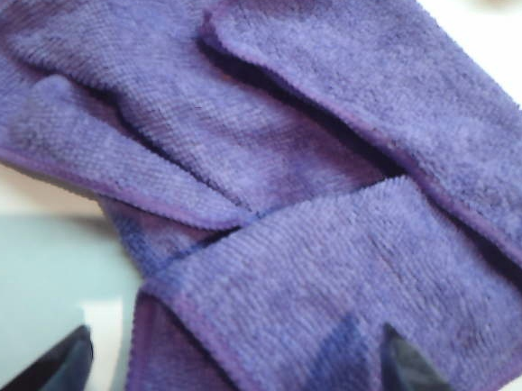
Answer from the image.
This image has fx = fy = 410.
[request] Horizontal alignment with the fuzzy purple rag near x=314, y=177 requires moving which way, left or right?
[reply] right
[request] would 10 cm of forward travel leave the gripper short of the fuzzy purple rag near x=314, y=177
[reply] no
